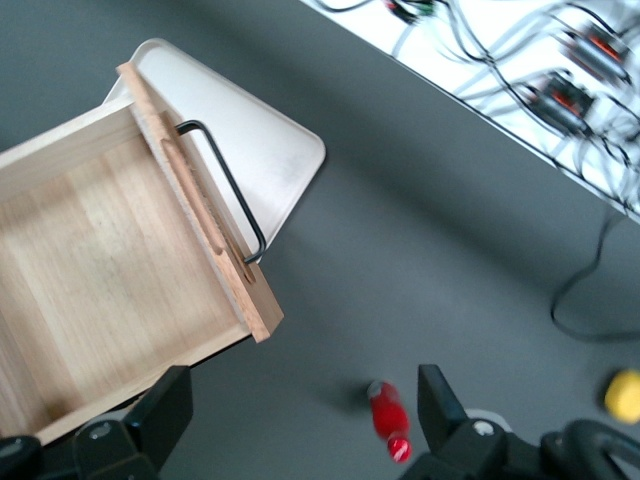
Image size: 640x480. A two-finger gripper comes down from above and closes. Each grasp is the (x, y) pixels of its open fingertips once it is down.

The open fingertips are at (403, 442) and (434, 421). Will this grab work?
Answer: No

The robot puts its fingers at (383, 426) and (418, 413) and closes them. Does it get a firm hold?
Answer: No

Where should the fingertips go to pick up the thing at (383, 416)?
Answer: [[377, 442], [413, 430]]

